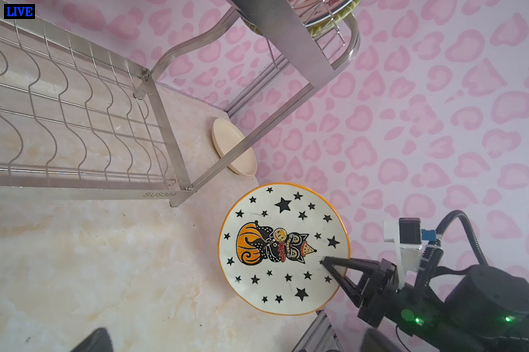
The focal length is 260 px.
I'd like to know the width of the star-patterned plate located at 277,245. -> Probably around 181 mm.
